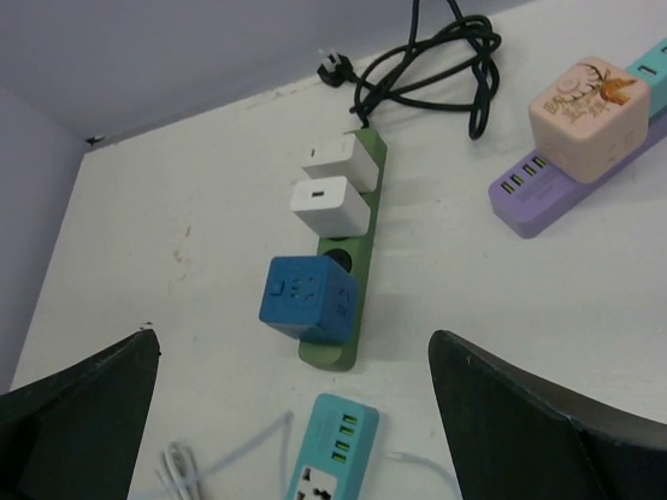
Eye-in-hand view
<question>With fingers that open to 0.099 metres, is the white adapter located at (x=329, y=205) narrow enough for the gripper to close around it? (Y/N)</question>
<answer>Y.</answer>
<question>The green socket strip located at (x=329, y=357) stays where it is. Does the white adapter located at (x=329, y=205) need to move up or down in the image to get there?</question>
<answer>Down.</answer>
